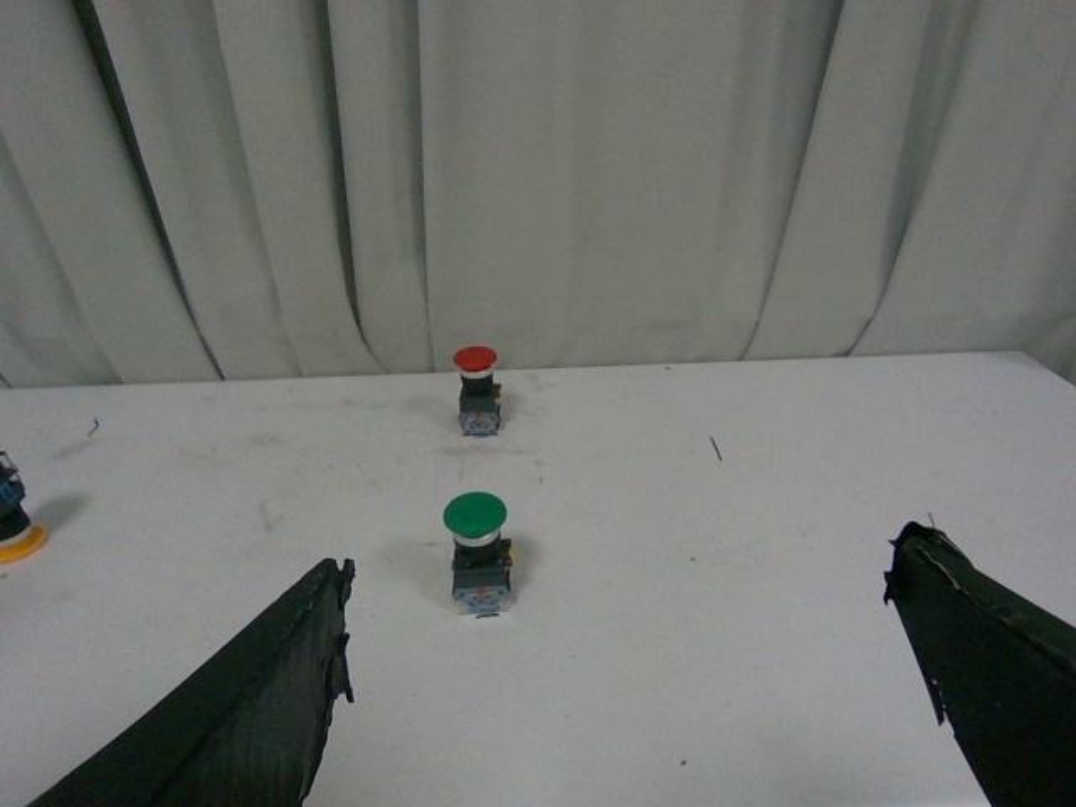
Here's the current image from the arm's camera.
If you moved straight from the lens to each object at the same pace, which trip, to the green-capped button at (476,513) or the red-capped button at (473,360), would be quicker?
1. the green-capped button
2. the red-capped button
1
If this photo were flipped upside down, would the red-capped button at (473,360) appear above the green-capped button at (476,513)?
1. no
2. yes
1
